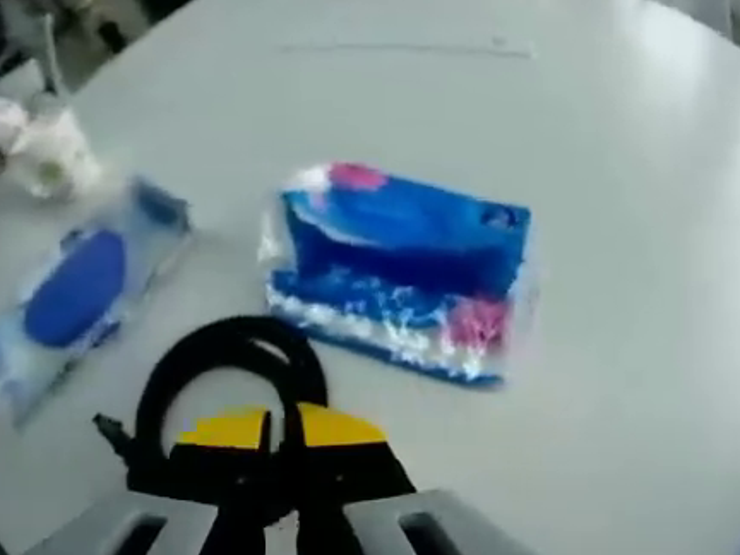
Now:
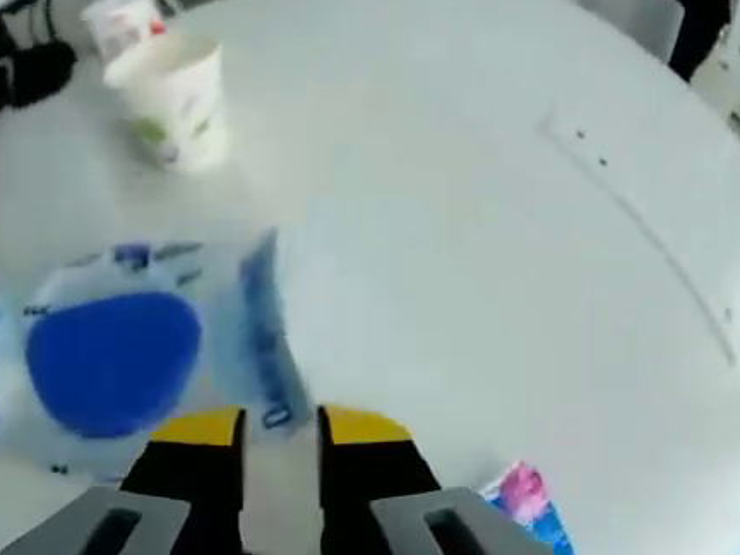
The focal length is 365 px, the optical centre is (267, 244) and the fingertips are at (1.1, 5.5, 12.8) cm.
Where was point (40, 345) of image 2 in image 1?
[33, 317]
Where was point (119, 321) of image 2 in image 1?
[77, 266]
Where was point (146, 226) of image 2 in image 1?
[72, 223]
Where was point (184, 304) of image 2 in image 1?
[109, 228]
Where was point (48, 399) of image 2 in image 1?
[48, 337]
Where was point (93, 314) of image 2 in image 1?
[60, 276]
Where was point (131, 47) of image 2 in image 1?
[20, 136]
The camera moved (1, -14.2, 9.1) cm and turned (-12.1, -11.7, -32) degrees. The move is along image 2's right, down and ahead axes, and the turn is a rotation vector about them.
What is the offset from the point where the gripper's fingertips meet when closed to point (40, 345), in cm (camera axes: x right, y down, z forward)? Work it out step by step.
Same point in image 1: (33, 317)
Lens distortion: too large to triangulate
Depth by eye ≈ 17.1 cm
Right of the camera ≈ -12.8 cm
Down from the camera ≈ 5.7 cm
Offset = (right, down, depth) - fingertips = (-12.8, 5.7, 17.1) - (1.1, 5.5, 12.8) = (-13.9, 0.2, 4.3) cm
If I closed now, would that point be between the fingertips? no
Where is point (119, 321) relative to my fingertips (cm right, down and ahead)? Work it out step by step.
Same point in image 1: (77, 266)
Lens distortion: too large to triangulate
Depth by eye ≈ 17.3 cm
Right of the camera ≈ -7.6 cm
Down from the camera ≈ 3.9 cm
Offset = (right, down, depth) - fingertips = (-7.6, 3.9, 17.3) - (1.1, 5.5, 12.8) = (-8.7, -1.6, 4.5) cm
If I closed now, would that point be between the fingertips? no
